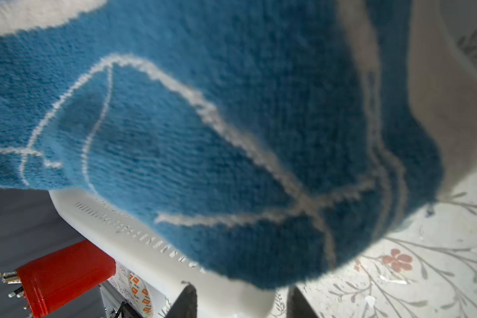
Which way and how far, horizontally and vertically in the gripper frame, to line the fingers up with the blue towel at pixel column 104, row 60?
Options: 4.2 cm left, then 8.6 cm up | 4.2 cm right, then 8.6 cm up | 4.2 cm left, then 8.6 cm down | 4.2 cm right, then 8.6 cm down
4.2 cm left, then 8.6 cm up
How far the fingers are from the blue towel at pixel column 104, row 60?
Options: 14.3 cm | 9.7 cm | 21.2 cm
9.7 cm
